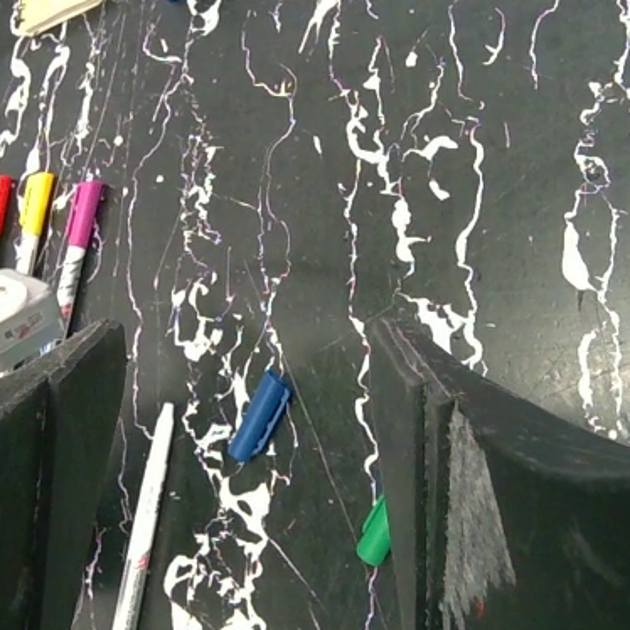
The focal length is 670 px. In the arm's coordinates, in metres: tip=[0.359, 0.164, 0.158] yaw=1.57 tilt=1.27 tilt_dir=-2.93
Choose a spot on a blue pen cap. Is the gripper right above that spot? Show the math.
Blue pen cap: pixel (272, 398)
Where the gripper would land: (454, 392)
Offset right in the image ≈ -0.079 m
Offset up in the image ≈ 0.002 m
Image right, in the arm's axes = (cos(yaw), sin(yaw)) = (cos(1.57), sin(1.57)) = (0.001, 1.000)
Image up, in the arm's axes = (-sin(yaw), cos(yaw)) = (-1.000, 0.001)
Move = offset right * image right + offset up * image up = -0.079 * (0.001, 1.000) + 0.002 * (-1.000, 0.001) = (-0.002, -0.079) m
New position = tip + move = (0.359, 0.164) + (-0.002, -0.079) = (0.357, 0.085) m
Distance to move = sqrt((-0.002)^2 + (-0.079)^2) = 0.079 m
Lined up (within 0.02 m)? 0.079 >= 0.02, so no
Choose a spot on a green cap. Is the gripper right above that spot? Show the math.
Green cap: pixel (373, 546)
Where the gripper would land: (454, 392)
Offset right in the image ≈ -0.034 m
Offset up in the image ≈ -0.057 m
Image right, in the arm's axes = (cos(yaw), sin(yaw)) = (cos(1.57), sin(1.57)) = (0.001, 1.000)
Image up, in the arm's axes = (-sin(yaw), cos(yaw)) = (-1.000, 0.001)
Move = offset right * image right + offset up * image up = -0.034 * (0.001, 1.000) + (-0.057) * (-1.000, 0.001) = (0.057, -0.034) m
New position = tip + move = (0.359, 0.164) + (0.057, -0.034) = (0.416, 0.130) m
Distance to move = sqrt(0.057^2 + (-0.034)^2) = 0.066 m
Lined up (within 0.02 m)? 0.066 >= 0.02, so no
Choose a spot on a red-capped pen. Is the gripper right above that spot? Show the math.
Red-capped pen: pixel (2, 184)
Where the gripper would land: (454, 392)
Offset right in the image ≈ -0.292 m
Offset up in the image ≈ 0.157 m
Image right, in the arm's axes = (cos(yaw), sin(yaw)) = (cos(1.57), sin(1.57)) = (0.001, 1.000)
Image up, in the arm's axes = (-sin(yaw), cos(yaw)) = (-1.000, 0.001)
Move = offset right * image right + offset up * image up = -0.292 * (0.001, 1.000) + 0.157 * (-1.000, 0.001) = (-0.157, -0.292) m
New position = tip + move = (0.359, 0.164) + (-0.157, -0.292) = (0.202, -0.128) m
Distance to move = sqrt((-0.157)^2 + (-0.292)^2) = 0.332 m
Lined up (within 0.02 m)? 0.332 >= 0.02, so no
